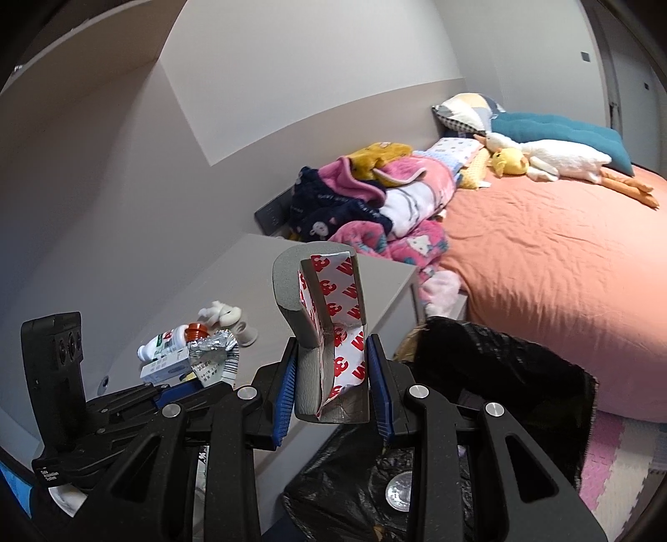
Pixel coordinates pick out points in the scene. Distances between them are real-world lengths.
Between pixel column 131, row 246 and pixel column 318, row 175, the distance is 49.6 centimeters.
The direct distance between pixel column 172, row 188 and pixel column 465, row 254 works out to 82.5 centimeters.
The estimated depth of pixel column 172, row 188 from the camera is 49.0 centimeters.
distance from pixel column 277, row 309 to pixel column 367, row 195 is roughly 34.9 centimeters
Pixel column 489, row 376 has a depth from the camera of 34.1 centimeters.
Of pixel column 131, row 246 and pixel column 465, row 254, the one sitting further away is pixel column 465, row 254.
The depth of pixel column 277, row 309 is 39.1 centimeters.
